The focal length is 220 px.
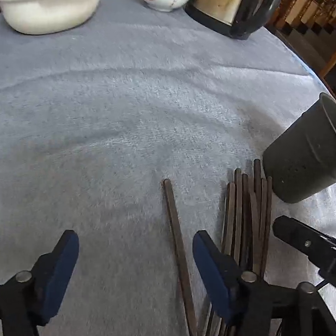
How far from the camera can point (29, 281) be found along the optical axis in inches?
2.45

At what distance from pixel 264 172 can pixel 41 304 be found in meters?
0.231

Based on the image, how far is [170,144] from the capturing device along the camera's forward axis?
203 millimetres

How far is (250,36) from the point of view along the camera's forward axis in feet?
1.404

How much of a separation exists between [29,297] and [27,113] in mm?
178

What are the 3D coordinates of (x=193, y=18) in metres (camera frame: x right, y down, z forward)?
(0.066, -0.311, 0.375)

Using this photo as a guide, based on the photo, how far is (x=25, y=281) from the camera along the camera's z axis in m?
0.062

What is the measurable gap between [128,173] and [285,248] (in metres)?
0.175

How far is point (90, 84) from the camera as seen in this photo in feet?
0.691

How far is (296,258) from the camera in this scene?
0.191 metres

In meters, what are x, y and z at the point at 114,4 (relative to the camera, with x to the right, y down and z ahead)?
(-0.089, -0.324, 0.330)

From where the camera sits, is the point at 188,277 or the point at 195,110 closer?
the point at 188,277

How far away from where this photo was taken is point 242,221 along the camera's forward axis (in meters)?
0.186

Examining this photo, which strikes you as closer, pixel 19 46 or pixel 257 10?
pixel 19 46

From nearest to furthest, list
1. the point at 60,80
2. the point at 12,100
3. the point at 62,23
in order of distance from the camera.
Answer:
the point at 12,100
the point at 60,80
the point at 62,23

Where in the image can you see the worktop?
(63,134)

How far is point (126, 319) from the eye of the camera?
4.91 inches

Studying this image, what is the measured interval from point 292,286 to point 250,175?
0.421 feet
